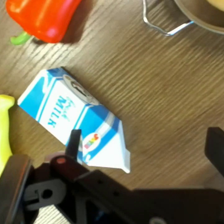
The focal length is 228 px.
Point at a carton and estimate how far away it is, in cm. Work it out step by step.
Location: (79, 119)
Edges: (32, 80), (130, 168)
Size in pixels = √((130 − 32)² + (168 − 80)²) = 132 px
Actual size ≈ 11.1 cm
Distance = focal length × actual size ÷ size in pixels = 228 × 11.1 ÷ 132 = 19.2 cm
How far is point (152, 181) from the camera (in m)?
0.23
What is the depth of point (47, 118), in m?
0.19
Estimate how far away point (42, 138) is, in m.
0.24
